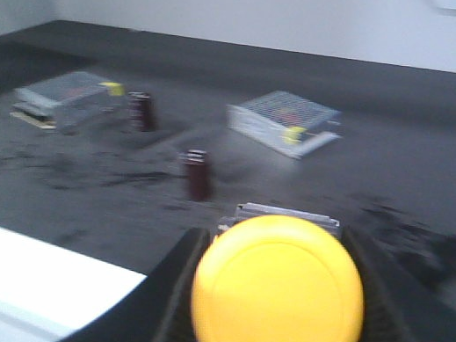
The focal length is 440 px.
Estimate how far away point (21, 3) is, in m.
1.094
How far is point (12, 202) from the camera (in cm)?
47.7
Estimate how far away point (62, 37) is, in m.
1.041
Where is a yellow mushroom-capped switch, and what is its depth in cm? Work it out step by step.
Position in the image: (278, 299)
Edge pixels: (192, 295), (362, 295)
Apparent size = 362 - 192 = 170 px
Actual size ≈ 3.6 cm
Distance = focal length * actual size / apparent size = 440 * 3.6 / 170 = 9.3 cm
